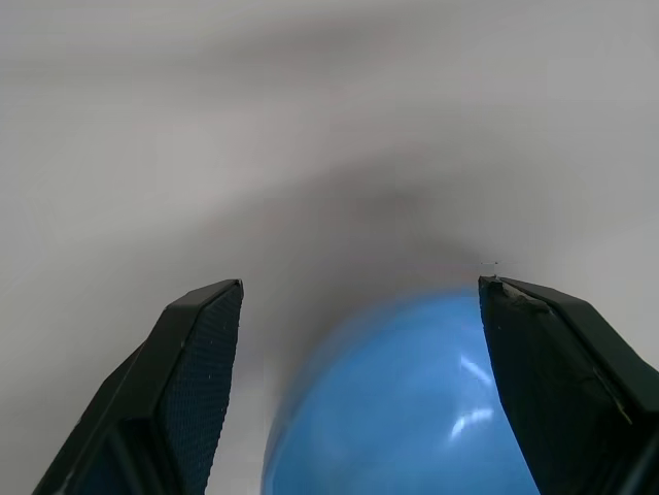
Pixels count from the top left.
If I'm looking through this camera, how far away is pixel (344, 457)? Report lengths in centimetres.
15.8

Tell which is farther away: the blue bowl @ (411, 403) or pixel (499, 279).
blue bowl @ (411, 403)

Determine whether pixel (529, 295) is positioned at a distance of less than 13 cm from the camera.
Yes

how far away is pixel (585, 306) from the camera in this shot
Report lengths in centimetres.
7.2

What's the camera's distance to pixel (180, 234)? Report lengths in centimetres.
15.8

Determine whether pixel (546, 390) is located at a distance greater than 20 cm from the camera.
No

